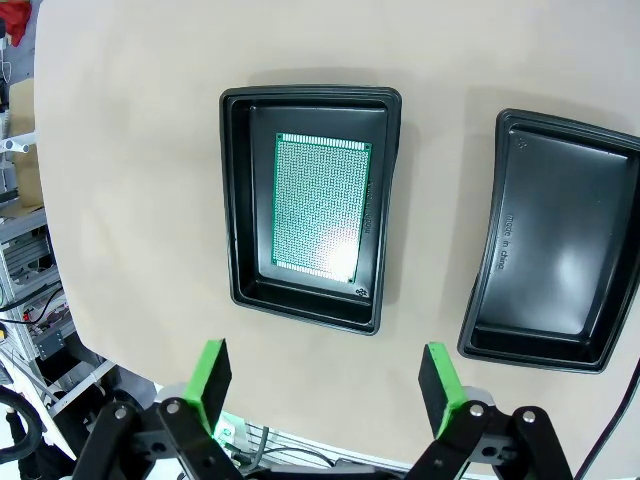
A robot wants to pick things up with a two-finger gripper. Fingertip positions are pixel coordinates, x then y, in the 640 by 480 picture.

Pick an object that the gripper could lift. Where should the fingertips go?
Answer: [[217, 199], [273, 203]]

